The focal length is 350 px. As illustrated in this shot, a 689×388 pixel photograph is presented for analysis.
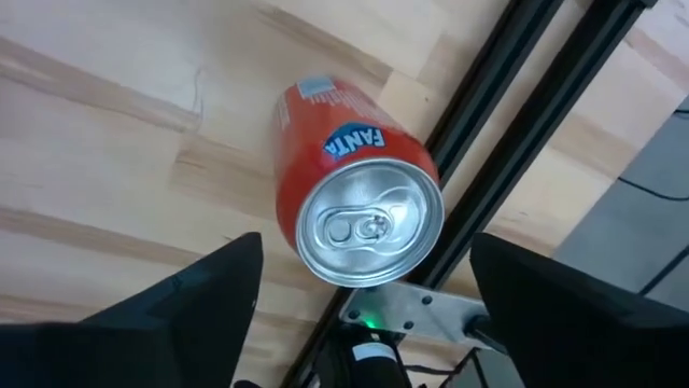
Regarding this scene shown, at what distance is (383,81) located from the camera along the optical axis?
226 mm

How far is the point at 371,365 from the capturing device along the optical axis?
0.265 meters

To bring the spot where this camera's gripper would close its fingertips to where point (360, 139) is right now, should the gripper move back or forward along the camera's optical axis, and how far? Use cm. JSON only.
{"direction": "forward", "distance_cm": 1.8}

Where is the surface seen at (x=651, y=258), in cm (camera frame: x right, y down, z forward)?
(143.9, 31.5, 160.7)

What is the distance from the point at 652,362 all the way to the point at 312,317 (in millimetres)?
283

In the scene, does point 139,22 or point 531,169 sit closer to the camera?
point 139,22

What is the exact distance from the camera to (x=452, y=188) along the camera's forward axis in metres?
0.267

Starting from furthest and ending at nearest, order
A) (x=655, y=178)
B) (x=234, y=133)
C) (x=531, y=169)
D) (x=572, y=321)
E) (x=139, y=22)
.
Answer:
(x=655, y=178) > (x=531, y=169) > (x=234, y=133) > (x=139, y=22) > (x=572, y=321)

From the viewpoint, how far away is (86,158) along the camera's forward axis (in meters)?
0.214

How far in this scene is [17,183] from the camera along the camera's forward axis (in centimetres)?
21.3

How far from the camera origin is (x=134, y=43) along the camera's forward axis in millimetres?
191

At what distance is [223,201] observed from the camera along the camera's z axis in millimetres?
244

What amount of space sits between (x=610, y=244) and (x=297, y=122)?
182.8cm

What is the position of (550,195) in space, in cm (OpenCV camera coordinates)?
(17.3, 0.4, 29.0)

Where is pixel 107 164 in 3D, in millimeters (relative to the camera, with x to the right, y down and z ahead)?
(-148, -16, 218)

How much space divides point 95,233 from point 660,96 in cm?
42.5

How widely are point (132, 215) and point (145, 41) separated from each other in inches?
4.48

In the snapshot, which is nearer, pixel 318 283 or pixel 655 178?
pixel 318 283

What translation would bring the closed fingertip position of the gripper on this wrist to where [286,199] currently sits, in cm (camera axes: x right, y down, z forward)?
(-3.1, -1.5, 1.9)

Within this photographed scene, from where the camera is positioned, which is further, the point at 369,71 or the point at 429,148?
the point at 429,148

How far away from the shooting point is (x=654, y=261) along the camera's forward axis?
1.619 metres

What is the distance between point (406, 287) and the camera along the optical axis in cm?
28.7

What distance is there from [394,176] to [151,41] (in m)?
0.161

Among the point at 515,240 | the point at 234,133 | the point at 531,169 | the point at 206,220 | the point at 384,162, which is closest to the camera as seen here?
the point at 384,162

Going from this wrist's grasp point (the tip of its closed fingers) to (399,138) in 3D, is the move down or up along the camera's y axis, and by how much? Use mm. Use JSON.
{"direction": "up", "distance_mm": 38}

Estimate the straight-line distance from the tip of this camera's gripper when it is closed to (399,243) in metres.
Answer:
0.029

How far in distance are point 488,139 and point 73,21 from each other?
10.39 inches
